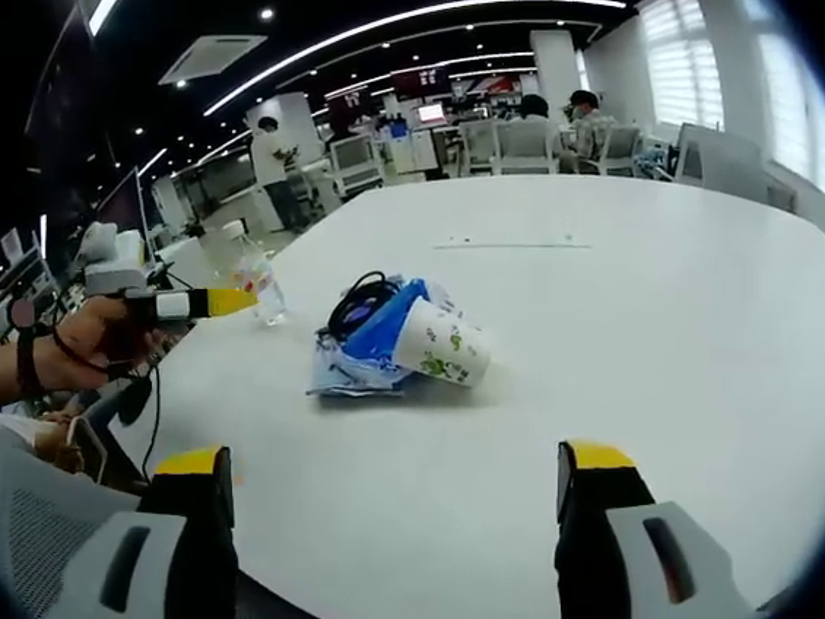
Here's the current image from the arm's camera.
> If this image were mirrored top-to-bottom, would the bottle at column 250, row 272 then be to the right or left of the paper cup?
left
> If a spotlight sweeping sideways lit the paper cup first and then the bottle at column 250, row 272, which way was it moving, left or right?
left
